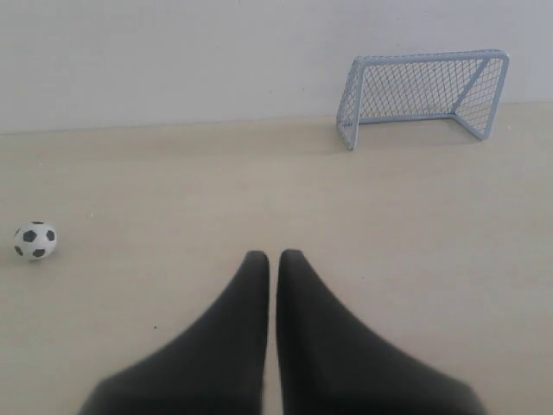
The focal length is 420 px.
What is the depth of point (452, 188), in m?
0.515
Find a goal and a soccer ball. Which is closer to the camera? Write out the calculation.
Goal: pixel (423, 96), depth: about 68.3 cm
Soccer ball: pixel (34, 241), depth: about 40.8 cm
Compare the depths: 40.8 < 68.3
Closer: soccer ball
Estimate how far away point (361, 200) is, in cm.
49.2
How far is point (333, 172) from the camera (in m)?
0.551
